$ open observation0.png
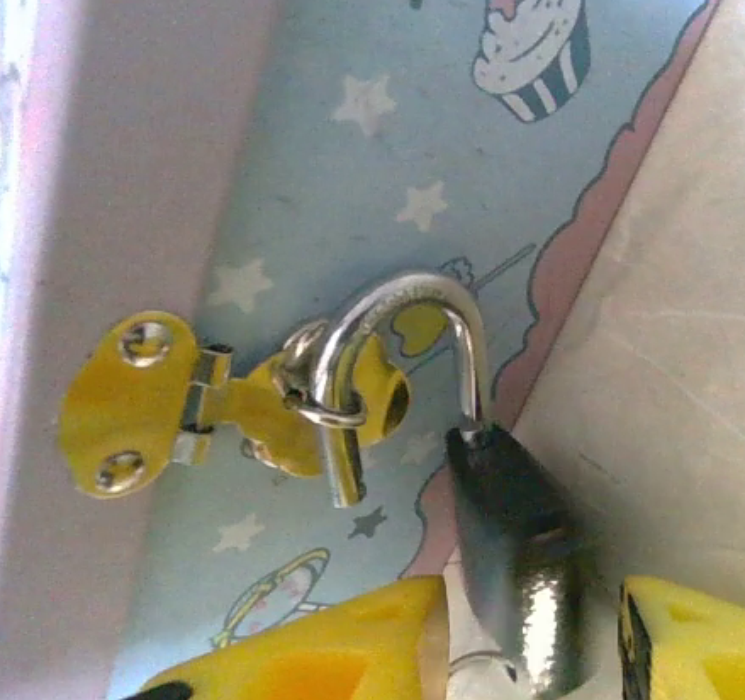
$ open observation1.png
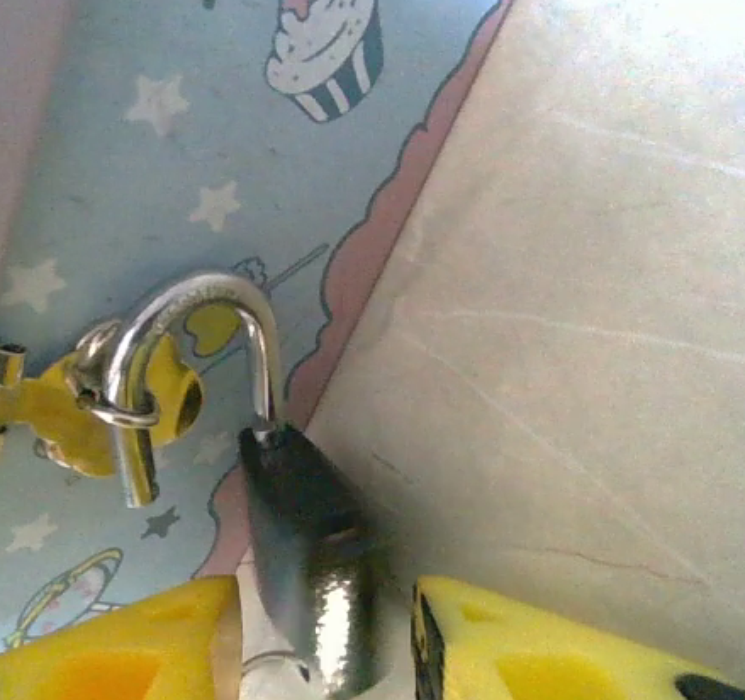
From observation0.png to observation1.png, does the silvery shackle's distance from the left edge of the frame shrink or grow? Shrink
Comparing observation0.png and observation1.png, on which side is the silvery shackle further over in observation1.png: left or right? Left
